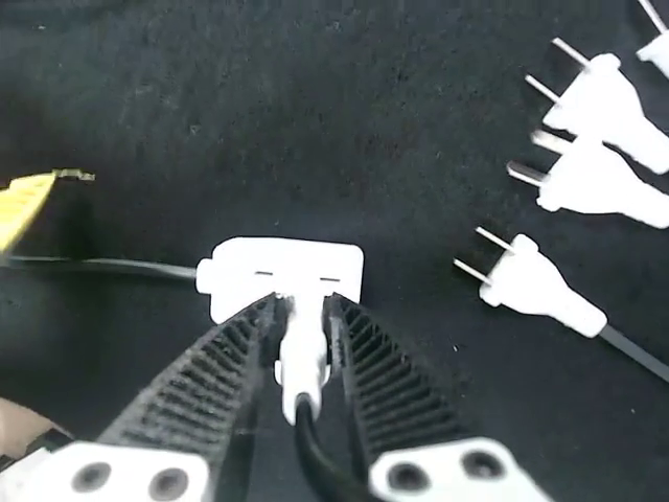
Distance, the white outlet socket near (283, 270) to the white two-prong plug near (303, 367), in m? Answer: roughly 0.042 m
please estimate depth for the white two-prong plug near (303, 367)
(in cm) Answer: roughly 11.9 cm
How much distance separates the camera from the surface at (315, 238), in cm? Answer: roughly 16.2 cm
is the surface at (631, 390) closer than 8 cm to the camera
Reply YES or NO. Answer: NO
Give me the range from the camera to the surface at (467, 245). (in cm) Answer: roughly 15.9 cm
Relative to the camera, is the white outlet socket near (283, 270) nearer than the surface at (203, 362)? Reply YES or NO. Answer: NO
